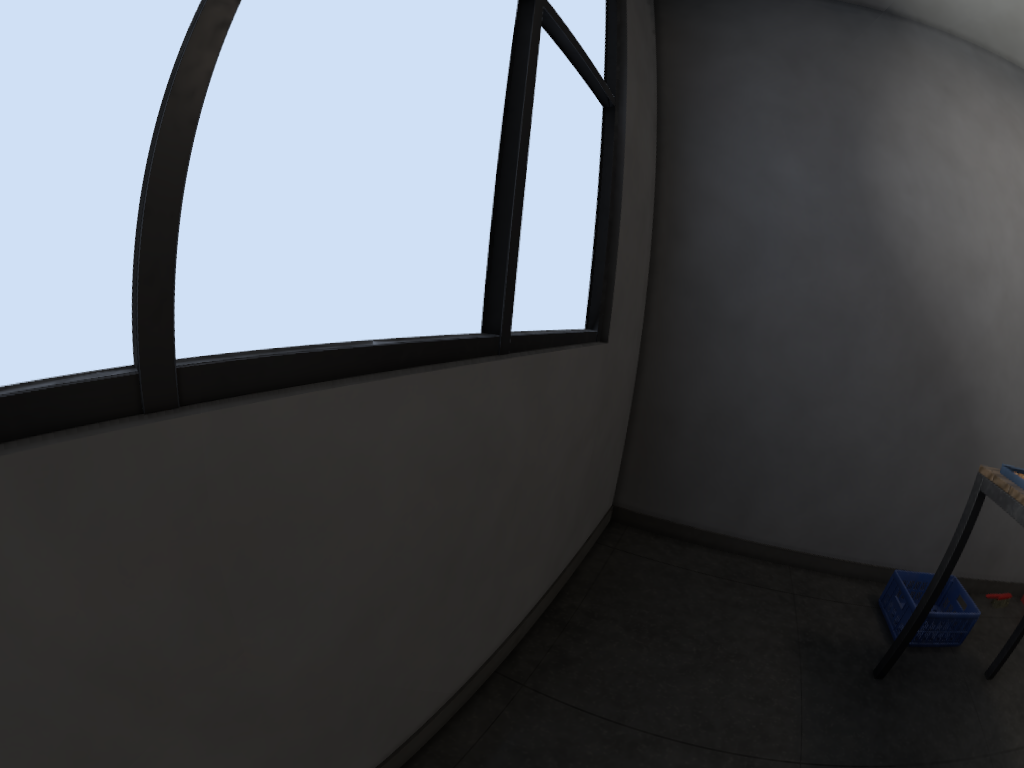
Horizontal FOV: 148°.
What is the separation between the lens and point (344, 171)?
1.257ft

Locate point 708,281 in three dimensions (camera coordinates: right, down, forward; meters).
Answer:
(0.780, -0.407, 1.406)

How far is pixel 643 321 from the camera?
1567 mm

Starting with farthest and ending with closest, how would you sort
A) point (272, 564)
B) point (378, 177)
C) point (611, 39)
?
point (611, 39) → point (378, 177) → point (272, 564)

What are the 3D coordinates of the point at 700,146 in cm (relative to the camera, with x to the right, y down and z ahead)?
(78.3, -98.7, 131.2)

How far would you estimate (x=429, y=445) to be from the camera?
20.30 inches

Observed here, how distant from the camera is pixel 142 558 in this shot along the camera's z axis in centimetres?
19.7

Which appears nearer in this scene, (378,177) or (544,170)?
(378,177)

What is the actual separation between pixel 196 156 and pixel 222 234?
0.082 m

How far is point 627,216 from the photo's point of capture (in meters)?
1.138

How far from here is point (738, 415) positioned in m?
1.414

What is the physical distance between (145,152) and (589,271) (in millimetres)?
1074

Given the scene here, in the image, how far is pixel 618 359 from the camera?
130.2 cm

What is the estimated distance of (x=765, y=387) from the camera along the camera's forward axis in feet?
4.410

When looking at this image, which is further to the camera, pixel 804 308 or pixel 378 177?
pixel 804 308

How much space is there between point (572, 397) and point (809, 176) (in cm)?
134.7

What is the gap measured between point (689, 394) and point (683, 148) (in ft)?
3.418

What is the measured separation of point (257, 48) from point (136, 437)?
37.8 centimetres

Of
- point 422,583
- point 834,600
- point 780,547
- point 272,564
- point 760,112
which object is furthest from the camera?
point 780,547

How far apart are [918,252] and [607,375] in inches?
56.29

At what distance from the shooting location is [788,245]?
1213 mm

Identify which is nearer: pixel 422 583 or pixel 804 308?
pixel 422 583

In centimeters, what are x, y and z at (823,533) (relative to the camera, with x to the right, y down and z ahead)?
(133.7, 64.2, 124.6)
